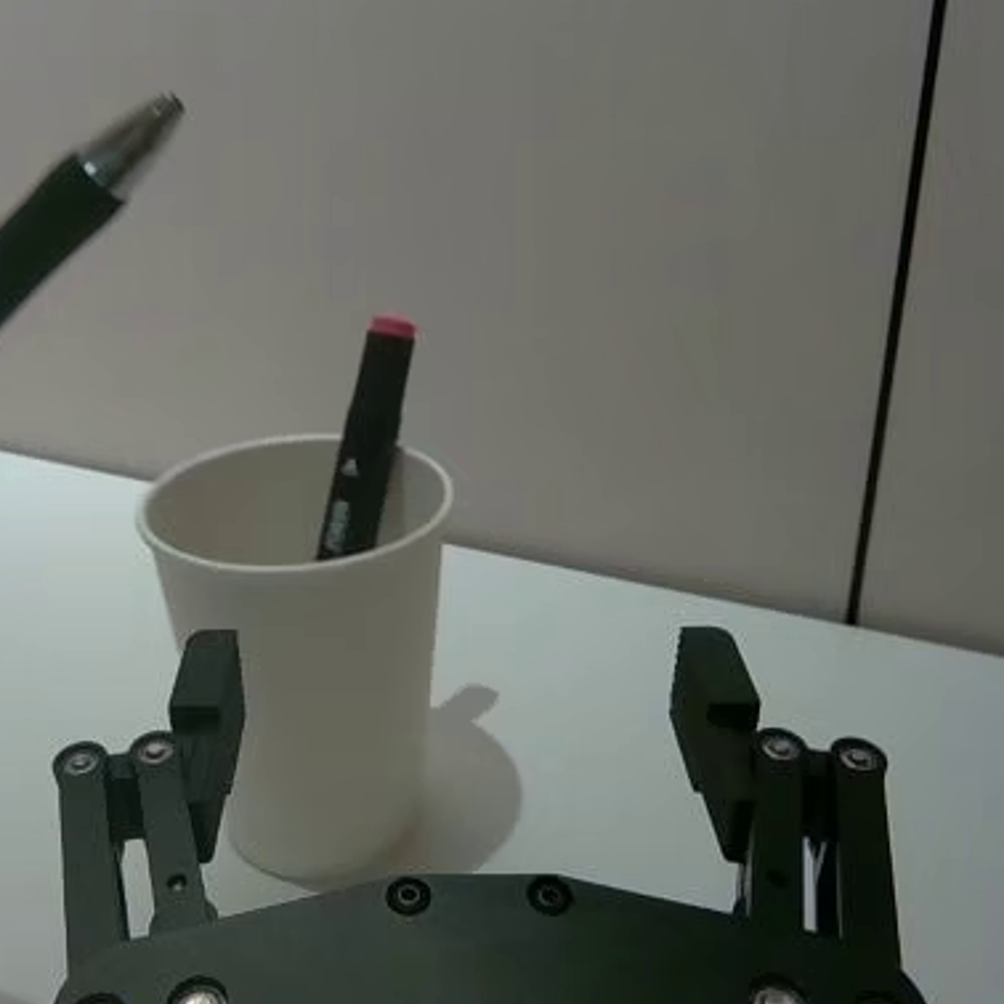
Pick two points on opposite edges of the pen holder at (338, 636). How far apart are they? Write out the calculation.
True size ≈ 12.9 cm
Edge pixels: (257, 863), (302, 435)
Size in the image = √((302 - 257)² + (863 - 435)²) = 430 px
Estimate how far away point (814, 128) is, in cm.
37.2
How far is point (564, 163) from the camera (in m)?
0.418
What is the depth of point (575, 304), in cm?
43.8
